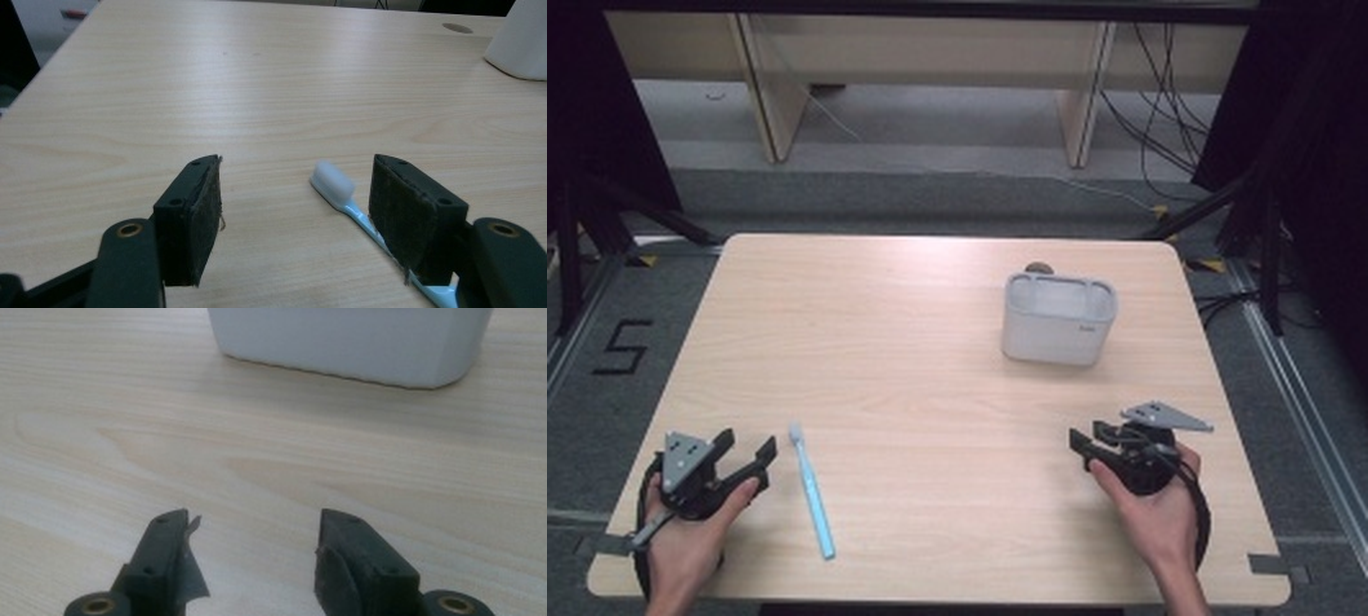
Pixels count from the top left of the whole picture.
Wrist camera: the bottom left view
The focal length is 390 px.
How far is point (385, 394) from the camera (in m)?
0.198
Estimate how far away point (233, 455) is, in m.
0.193
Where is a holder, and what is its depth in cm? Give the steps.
Pixel: (351, 333)
Endpoints: (217, 343), (479, 343)
Size in pixels = 479 - 217 = 262 px
Physical size ≈ 13.7 cm
Depth = focal length * physical size / size in pixels = 390 * 13.7 / 262 = 20.4 cm
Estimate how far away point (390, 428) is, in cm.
18.4
